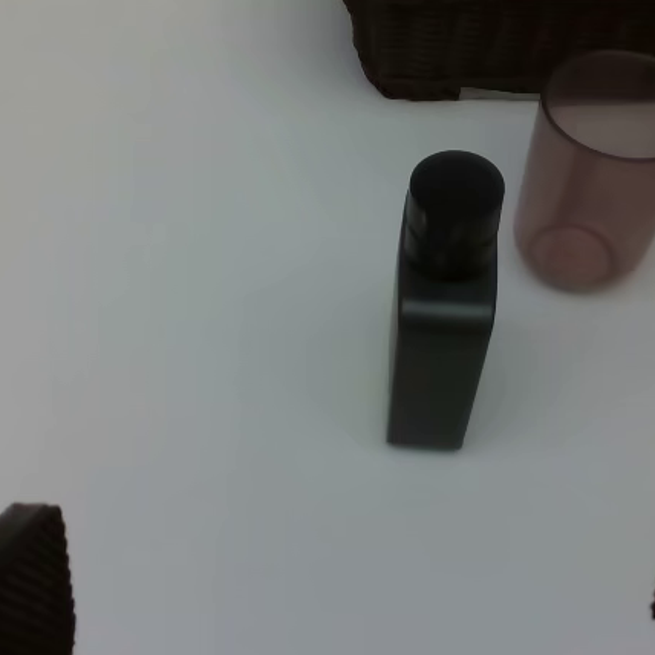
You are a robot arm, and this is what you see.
> Swiping on a touchscreen showing this image from the dark pump bottle at x=446, y=257 straight over to the mauve cup, would the swipe go right or left?
right
> As the wrist camera sees it, which direction, left or right, takes the gripper away from contact with the mauve cup?
left
